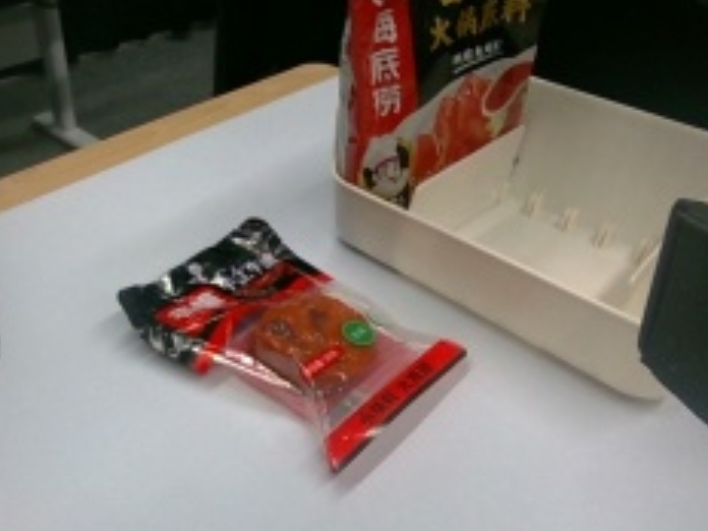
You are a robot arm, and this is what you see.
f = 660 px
tray visible? Return a boolean.

true

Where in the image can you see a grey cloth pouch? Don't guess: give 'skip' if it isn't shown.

skip

Let me check the distance from the point at [682, 471] to the pouch at [428, 47]. I need it in centimetres. Don't guess: give 'skip' if it isn't shown.

25

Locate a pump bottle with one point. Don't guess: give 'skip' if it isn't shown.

skip

